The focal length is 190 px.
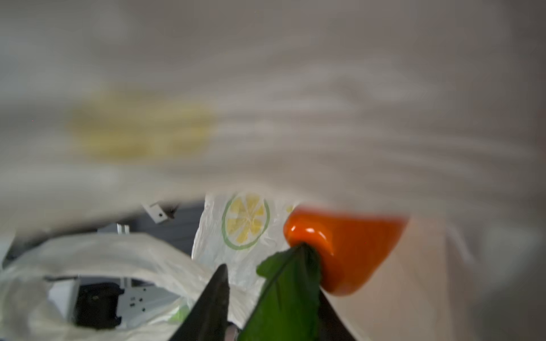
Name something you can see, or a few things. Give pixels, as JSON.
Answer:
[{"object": "carrot", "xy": [348, 245]}]

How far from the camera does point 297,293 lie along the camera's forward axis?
2.61 inches

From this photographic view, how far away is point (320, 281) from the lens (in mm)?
80

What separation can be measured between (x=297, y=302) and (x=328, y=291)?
0.102 feet

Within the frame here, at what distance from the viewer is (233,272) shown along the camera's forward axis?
0.27 m

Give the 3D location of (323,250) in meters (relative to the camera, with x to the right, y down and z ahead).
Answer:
(0.026, 0.034, 0.083)

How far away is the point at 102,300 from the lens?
339 mm

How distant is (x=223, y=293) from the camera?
3.18 inches

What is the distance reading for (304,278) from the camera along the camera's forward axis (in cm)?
7.1

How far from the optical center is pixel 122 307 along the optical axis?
34.8cm

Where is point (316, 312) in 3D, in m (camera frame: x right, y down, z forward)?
(0.018, 0.045, 0.063)

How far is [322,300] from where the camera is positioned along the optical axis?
0.07 m

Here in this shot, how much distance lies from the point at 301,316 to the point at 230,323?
0.568 ft
